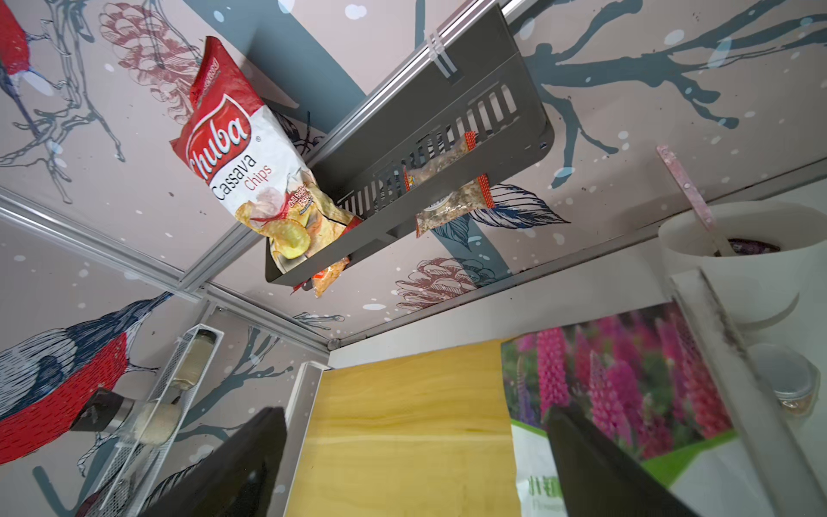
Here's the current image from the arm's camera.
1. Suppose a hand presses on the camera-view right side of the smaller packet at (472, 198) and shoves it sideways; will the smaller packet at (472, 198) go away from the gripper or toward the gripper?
toward the gripper
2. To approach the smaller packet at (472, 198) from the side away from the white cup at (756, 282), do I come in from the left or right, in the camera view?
left
